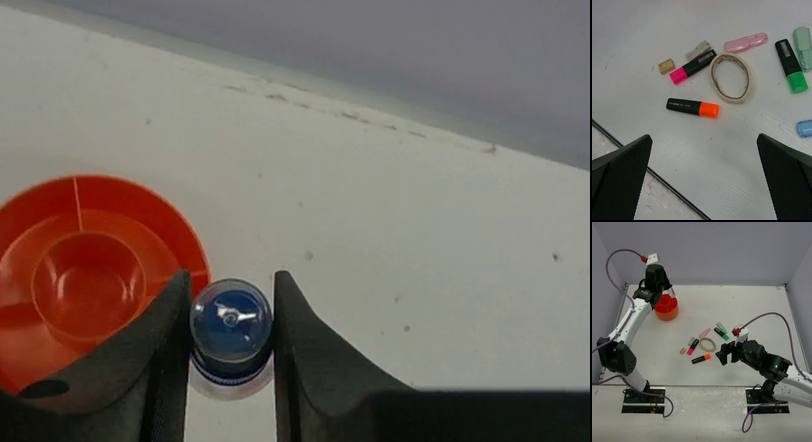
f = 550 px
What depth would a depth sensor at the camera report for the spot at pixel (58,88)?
447 mm
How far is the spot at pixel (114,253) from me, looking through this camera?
323 mm
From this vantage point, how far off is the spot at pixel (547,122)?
590 mm
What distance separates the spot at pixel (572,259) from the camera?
575 mm
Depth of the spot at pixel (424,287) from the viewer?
507 mm
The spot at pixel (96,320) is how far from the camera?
335 mm
